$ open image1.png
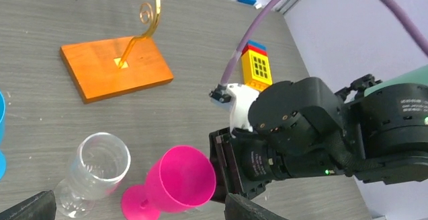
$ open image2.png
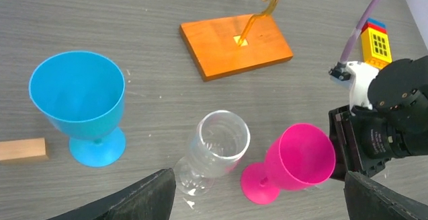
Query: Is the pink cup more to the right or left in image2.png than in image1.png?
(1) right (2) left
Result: (1) right
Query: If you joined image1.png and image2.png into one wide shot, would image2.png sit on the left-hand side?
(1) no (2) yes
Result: (2) yes
